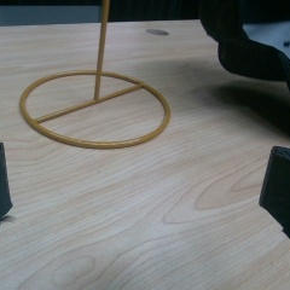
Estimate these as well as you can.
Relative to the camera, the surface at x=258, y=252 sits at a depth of 17.3 cm.
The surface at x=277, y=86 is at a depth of 41.7 cm.
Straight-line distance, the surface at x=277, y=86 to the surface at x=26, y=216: 39.6 cm.
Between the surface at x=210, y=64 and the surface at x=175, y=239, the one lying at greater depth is the surface at x=210, y=64.
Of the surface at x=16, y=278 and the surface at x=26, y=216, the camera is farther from the surface at x=26, y=216.
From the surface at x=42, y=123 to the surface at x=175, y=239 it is 15.6 cm.
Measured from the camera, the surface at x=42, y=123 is 23.7 cm away.
